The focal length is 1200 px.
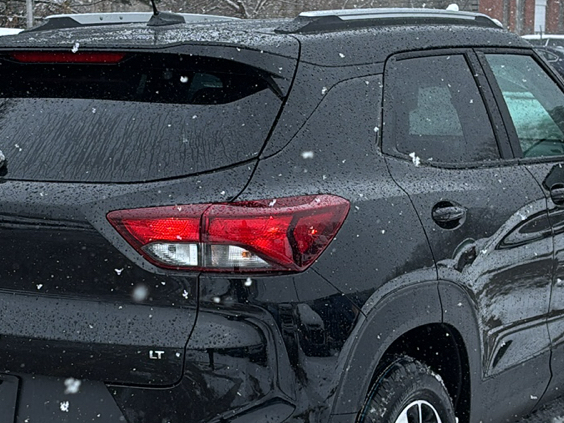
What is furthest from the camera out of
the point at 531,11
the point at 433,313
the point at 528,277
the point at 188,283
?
the point at 531,11

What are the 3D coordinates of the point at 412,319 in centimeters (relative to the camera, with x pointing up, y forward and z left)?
(-30, 333, -36)

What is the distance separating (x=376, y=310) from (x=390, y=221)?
0.91 feet

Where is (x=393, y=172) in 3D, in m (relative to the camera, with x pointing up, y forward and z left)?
(0.11, 3.43, -0.32)

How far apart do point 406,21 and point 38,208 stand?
1.55 m

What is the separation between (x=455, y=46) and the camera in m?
4.12

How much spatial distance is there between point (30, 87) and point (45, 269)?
65 cm

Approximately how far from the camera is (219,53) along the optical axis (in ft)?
10.5

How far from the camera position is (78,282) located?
2983 millimetres

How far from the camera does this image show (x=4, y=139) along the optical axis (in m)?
3.30

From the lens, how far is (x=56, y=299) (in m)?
3.00

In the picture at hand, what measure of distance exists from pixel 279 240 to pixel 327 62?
2.24 ft

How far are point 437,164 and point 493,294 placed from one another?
47 cm

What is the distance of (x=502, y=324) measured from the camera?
3915 millimetres

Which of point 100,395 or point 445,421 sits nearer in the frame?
point 100,395

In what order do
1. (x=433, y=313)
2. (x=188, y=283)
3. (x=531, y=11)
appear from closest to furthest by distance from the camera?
(x=188, y=283) → (x=433, y=313) → (x=531, y=11)

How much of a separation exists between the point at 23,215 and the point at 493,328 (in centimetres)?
160

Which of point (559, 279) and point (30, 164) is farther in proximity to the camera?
point (559, 279)

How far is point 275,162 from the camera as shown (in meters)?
3.08

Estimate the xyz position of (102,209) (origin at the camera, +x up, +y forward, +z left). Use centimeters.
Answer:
(1, 298, 45)

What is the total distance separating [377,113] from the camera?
11.5 feet

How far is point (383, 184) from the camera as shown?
3347 mm

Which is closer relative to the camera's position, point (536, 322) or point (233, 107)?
point (233, 107)
